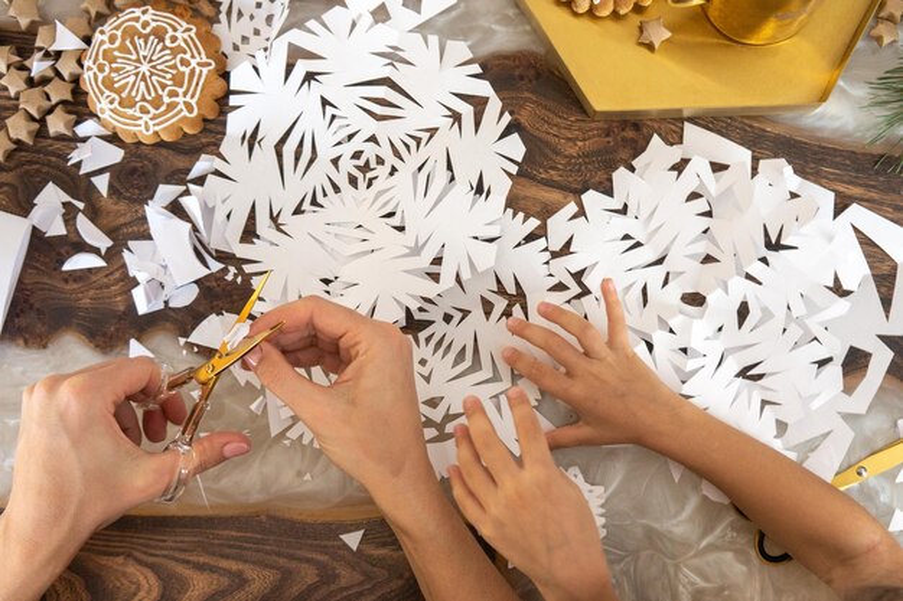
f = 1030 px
Taking depth into account, the scissors at pixel 208,386 and pixel 254,512 are 0.131 m apart.
The camera is separated from the scissors at pixel 208,386 by 0.701 m.
The estimated depth of pixel 254,512 from the camera is 0.780 m.
The range from the camera to pixel 90,199 is 0.809 m.
In this image, the depth of pixel 537,309 is roughly 0.799 m.
Along the camera's viewing axis, pixel 227,139 is 0.815 m out.
